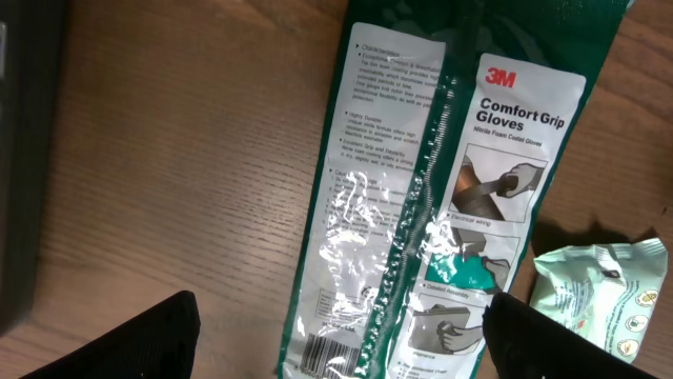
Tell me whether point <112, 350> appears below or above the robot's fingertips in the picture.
In the picture, point <112, 350> is below the robot's fingertips.

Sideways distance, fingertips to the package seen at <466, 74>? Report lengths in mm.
Maybe 67 mm to the right.

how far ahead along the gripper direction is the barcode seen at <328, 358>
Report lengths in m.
0.085 m along the approach axis.

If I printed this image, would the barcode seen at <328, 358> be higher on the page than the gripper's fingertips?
No.

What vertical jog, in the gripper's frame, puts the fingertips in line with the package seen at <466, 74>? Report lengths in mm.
Go 48 mm up.

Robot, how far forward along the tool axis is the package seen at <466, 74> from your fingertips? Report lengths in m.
0.115 m or so.

